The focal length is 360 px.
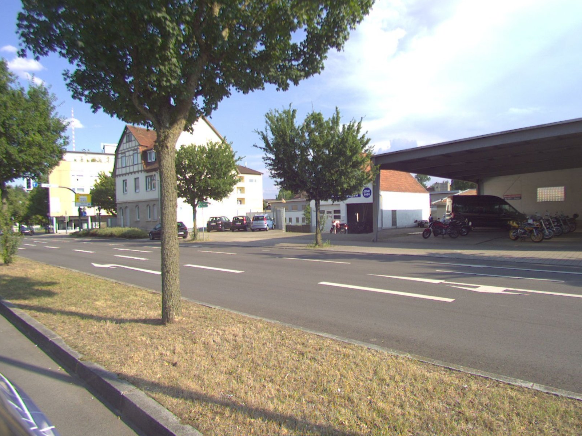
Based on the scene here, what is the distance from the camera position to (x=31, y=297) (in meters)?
6.76

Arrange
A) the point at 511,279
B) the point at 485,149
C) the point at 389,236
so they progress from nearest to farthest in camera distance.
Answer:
the point at 511,279
the point at 485,149
the point at 389,236

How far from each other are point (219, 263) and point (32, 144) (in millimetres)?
6620

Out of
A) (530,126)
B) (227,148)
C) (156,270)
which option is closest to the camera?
(156,270)

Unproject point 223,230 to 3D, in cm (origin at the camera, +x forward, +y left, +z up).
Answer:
(3677, 676, -126)

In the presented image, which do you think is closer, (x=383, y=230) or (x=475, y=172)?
(x=475, y=172)

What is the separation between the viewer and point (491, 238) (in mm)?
20576

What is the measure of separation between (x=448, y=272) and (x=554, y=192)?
2821 cm

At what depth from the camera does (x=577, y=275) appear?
8657mm

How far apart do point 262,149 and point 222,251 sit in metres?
5.76

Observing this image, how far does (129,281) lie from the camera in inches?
366

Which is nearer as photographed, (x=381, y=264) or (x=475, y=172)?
(x=381, y=264)

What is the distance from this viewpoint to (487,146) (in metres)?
16.5

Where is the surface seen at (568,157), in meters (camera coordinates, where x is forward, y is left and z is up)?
(23.75, -18.73, 3.97)

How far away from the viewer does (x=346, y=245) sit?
19.3 metres

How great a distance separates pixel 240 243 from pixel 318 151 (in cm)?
897

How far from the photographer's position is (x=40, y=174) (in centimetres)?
1240

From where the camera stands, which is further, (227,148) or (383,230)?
(383,230)

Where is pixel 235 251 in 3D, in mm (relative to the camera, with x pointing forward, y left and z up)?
(18592, 2790, -1660)

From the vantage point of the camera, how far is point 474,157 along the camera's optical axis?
20524 millimetres

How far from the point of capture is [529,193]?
32.0 m

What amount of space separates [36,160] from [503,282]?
1326cm

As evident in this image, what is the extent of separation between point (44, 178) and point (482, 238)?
21263 mm
